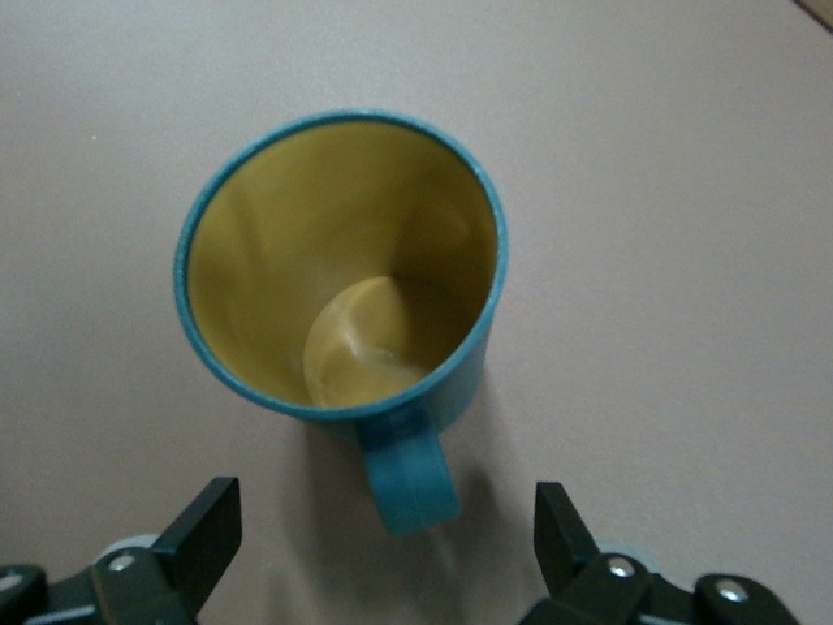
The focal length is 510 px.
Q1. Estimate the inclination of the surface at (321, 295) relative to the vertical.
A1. 2°.

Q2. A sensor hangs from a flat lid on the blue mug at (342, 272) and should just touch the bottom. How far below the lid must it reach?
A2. 97mm.

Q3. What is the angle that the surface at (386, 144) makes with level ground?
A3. 89°.

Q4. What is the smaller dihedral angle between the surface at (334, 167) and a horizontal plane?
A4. 88°.

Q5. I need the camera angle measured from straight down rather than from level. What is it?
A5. 22°.

